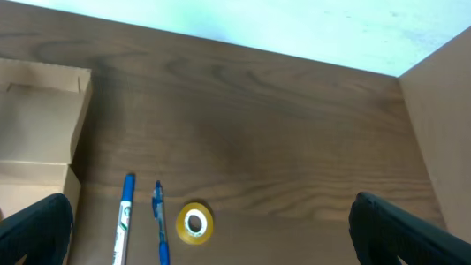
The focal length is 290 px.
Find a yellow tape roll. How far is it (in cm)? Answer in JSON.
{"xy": [196, 237], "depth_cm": 41.5}
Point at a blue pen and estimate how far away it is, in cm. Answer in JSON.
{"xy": [156, 195], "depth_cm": 44.2}
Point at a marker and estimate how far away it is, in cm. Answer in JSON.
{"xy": [121, 236], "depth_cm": 39.6}
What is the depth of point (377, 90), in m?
0.662
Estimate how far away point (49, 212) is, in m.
0.084
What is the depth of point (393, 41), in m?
0.600
